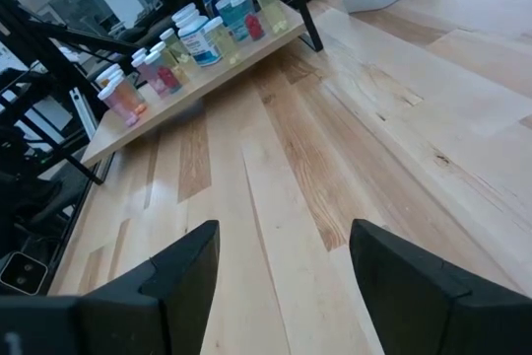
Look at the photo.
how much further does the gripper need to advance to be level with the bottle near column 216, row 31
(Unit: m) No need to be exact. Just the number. 0.42
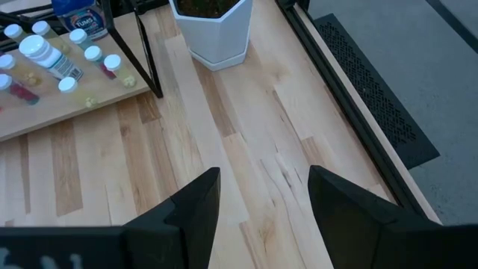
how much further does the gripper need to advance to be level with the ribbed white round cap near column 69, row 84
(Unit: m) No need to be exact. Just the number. 0.28
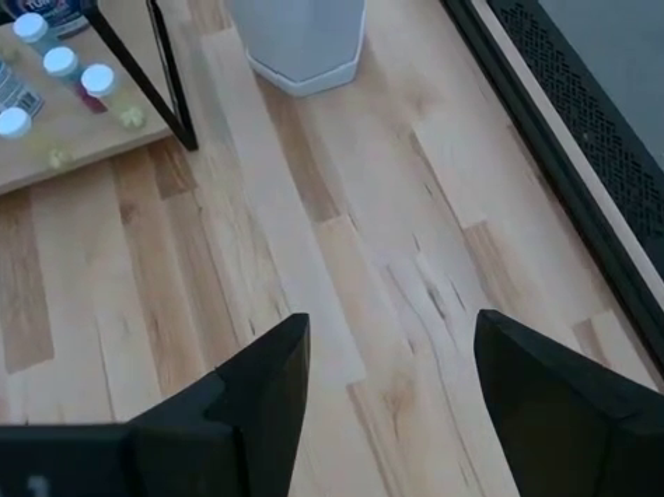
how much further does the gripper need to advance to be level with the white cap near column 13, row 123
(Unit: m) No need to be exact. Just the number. 0.28
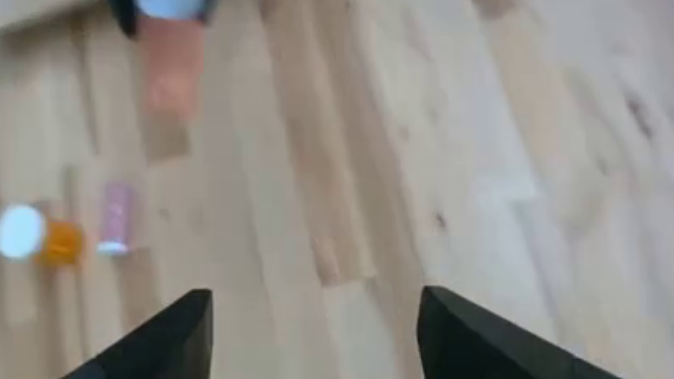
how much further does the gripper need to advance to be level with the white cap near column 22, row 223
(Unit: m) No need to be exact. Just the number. 0.32
